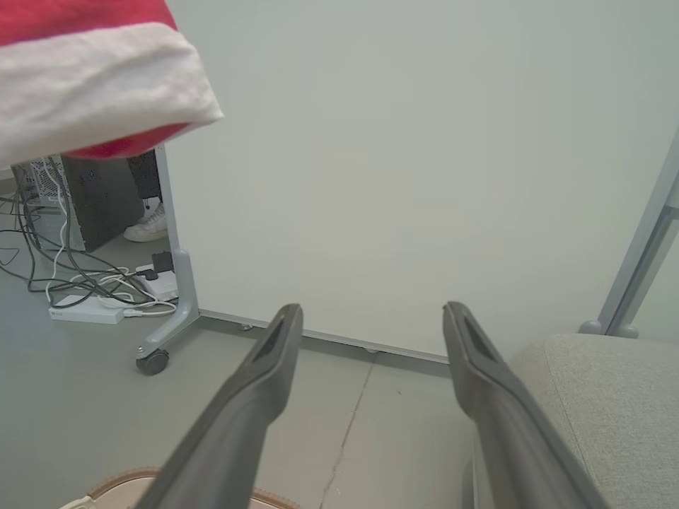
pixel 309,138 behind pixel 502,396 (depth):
23.2 inches
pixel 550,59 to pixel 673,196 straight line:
12.5 inches
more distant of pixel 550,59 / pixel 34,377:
pixel 34,377
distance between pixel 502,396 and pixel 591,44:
25.6 inches
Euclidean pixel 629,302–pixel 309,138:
27.1 inches
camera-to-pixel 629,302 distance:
24.6 inches
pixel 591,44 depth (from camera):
19.4 inches
